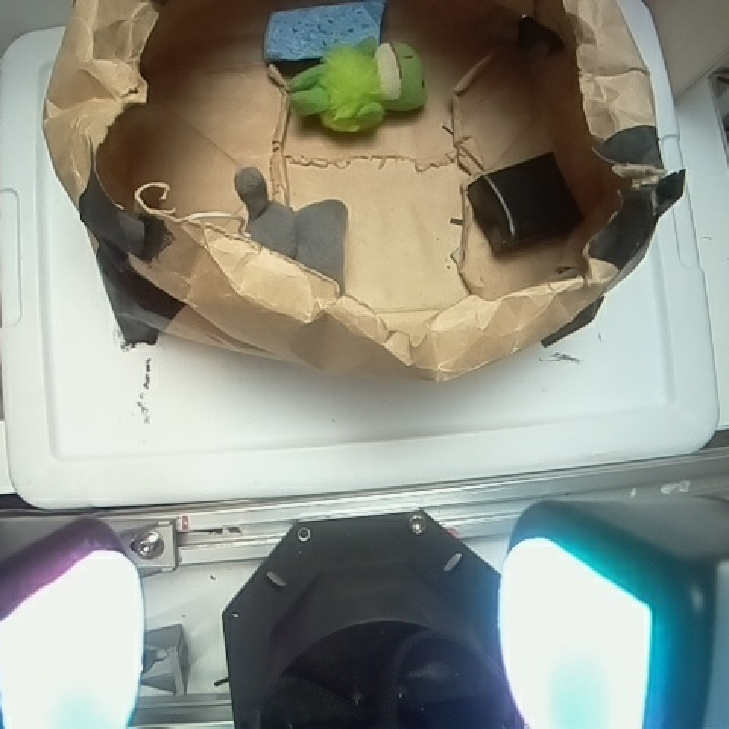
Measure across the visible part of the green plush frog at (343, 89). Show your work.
Real span ≈ 7.4 cm
Endpoints: (290, 101), (422, 73)
Span in the image = √((422 - 290)² + (101 - 73)²) = 135 px
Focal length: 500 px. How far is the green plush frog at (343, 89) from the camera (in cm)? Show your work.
Depth = focal length × real span / span in the image = 500 × 7.4 / 135 = 27.4 cm
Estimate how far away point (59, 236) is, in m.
0.30
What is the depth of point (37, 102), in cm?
30.2
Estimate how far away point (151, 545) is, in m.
0.28
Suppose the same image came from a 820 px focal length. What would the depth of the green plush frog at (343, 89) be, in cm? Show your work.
Depth = focal length × real span / span in the image = 820 × 7.4 / 135 = 44.9 cm
